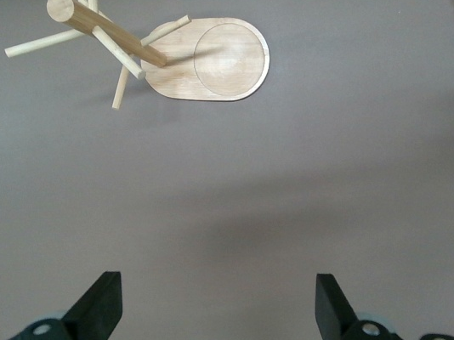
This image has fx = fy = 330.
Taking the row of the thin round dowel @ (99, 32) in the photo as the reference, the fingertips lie below it.
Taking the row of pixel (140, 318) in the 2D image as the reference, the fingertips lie above it.
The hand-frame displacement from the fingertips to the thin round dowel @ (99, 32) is 126 mm to the left, 166 mm up and 166 mm forward.
